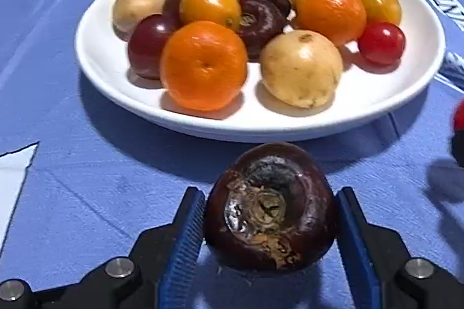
**Question:** Which way, left or right, is the correct direction to pan the camera to centre the red tomato at <383, 41>?
**Answer:** Right.

**Question:** Would the red tomato at <383, 41> lead if the mangosteen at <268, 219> and the red tomato at <383, 41> got reeled in toward the camera together?
**Answer:** No.

**Question:** Of the mangosteen and the red tomato at <383, 41>, is the mangosteen the one that isn't nearer the camera?
**Answer:** No.

**Question:** A person stands across from the camera looking straight at it. To that person, is the mangosteen on the right or left side of the red tomato at <383, 41>?
**Answer:** Right.

**Question:** If someone viewed this photo upside down, would the mangosteen look higher than the red tomato at <383, 41> to them?
**Answer:** Yes.

**Question:** If you scatter-plot the objects' pixel coordinates on matplotlib's default y-up axes without inverting them, which of the red tomato at <383, 41> or the mangosteen is plotted higher?
**Answer:** The mangosteen.

